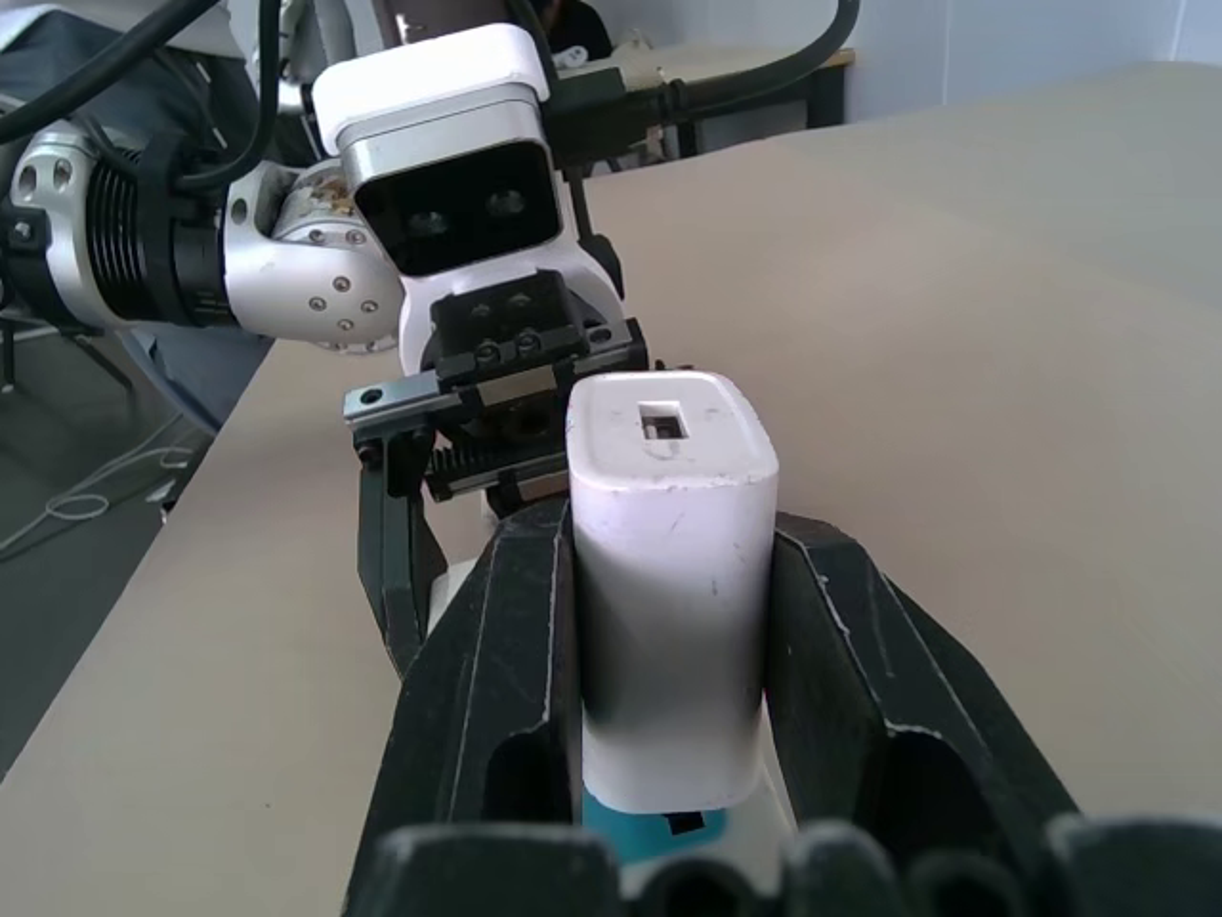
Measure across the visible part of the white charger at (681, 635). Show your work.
Actual size ~ 5.6 cm
Endpoints: (669, 370), (689, 809)
Apparent size = sqrt((689 - 669)**2 + (809 - 370)**2) = 439 px
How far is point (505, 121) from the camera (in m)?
0.152
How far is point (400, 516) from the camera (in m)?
0.168
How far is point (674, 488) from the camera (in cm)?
7.7
